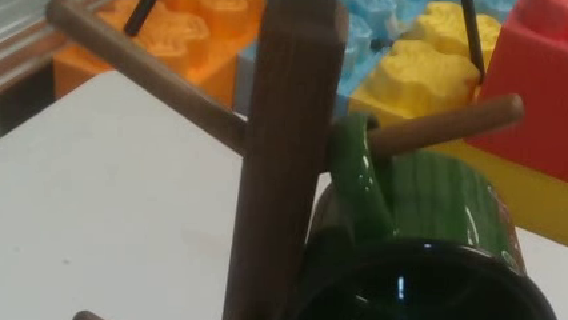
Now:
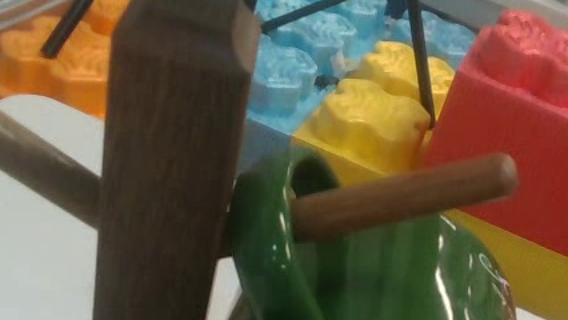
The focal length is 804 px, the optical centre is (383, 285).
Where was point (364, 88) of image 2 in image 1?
[417, 49]
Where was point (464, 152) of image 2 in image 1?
hidden
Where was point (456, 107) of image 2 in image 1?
[502, 62]
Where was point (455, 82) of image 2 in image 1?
[500, 38]
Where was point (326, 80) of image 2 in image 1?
[380, 43]
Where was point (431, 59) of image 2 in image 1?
[480, 16]
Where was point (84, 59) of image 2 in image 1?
[161, 35]
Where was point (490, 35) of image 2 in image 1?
out of view
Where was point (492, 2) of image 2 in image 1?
out of view
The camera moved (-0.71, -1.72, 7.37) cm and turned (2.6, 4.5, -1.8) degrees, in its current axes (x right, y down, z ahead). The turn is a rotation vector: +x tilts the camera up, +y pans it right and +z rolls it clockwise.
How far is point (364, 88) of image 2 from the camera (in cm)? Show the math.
Same point in image 1: (417, 49)
Lens distortion: small
Corrected for the turn = (417, 49) rotated by (-2.6, -4.5, 1.8) degrees = (361, 88)
Parallax in x = 361 − 364 = -3 px, too small to triangulate
Depth by eye ≈ 96.7 cm
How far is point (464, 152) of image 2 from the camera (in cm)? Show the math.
Same point in image 1: hidden, so can't triangulate
Depth by eye ≈ 85.3 cm
